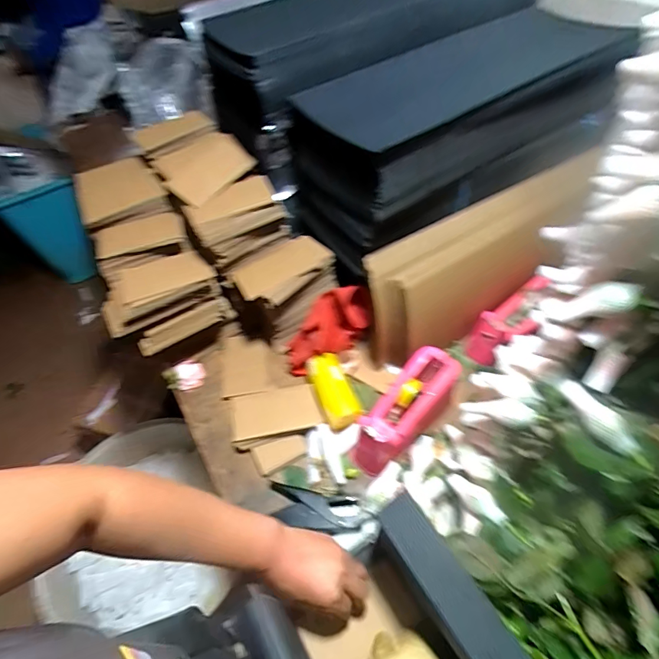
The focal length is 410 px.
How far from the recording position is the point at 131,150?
903 millimetres

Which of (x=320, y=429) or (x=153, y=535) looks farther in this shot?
(x=320, y=429)

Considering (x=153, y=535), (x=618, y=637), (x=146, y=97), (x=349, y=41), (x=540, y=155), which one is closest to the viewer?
(x=153, y=535)

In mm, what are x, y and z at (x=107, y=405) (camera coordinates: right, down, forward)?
(-747, 255, 1381)

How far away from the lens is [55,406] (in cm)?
188.7

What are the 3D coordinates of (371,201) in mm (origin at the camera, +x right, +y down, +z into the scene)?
(57, -172, 552)

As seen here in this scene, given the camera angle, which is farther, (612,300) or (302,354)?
(302,354)

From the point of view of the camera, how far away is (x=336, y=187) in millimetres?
612

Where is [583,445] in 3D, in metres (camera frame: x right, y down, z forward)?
(0.275, 0.125, 0.447)

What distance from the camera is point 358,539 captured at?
590 mm

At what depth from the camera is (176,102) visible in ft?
3.322

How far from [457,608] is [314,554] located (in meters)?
0.164

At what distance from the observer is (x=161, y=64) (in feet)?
3.111

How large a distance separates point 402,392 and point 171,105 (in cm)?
90.5

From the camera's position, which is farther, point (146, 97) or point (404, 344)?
point (146, 97)

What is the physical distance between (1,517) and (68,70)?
7.014 ft

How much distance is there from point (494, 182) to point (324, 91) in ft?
0.993

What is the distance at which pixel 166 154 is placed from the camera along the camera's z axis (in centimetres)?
78.3

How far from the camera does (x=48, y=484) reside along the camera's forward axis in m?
0.330

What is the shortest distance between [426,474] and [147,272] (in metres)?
0.580

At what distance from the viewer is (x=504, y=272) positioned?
2.256 ft

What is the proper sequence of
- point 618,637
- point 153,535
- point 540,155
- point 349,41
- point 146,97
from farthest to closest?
point 146,97
point 540,155
point 349,41
point 618,637
point 153,535

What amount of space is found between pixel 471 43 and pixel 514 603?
783 mm
